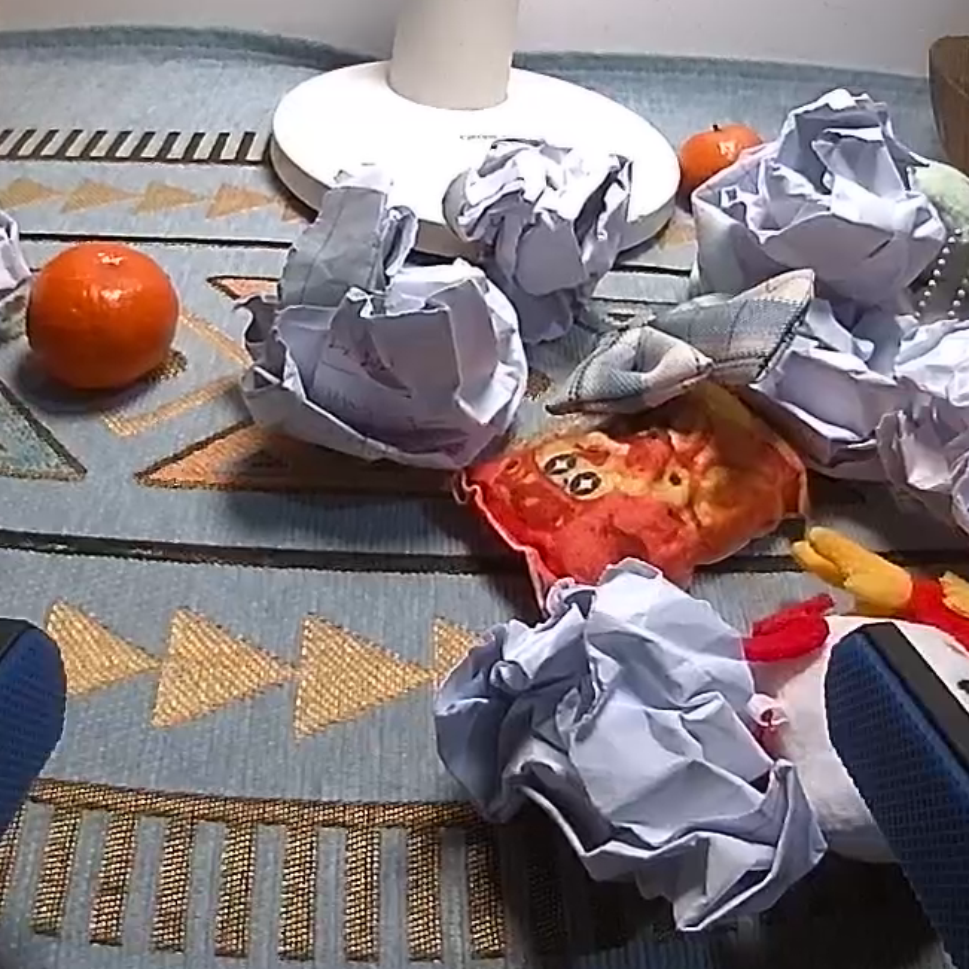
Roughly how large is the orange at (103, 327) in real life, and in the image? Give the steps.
Actual span ~ 3.7 cm
Edge pixels: (103, 241), (103, 389)
Span in pixels = 389 - 241 = 148 px
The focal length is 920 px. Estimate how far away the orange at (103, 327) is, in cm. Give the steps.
Distance from the camera = focal length * actual span / span in pixels = 920 * 3.7 / 148 = 23.0 cm
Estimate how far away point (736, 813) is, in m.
0.115
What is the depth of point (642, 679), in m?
0.125
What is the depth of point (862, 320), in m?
0.226
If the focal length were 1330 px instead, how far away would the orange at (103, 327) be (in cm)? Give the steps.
Distance from the camera = focal length * actual span / span in pixels = 1330 * 3.7 / 148 = 33.2 cm
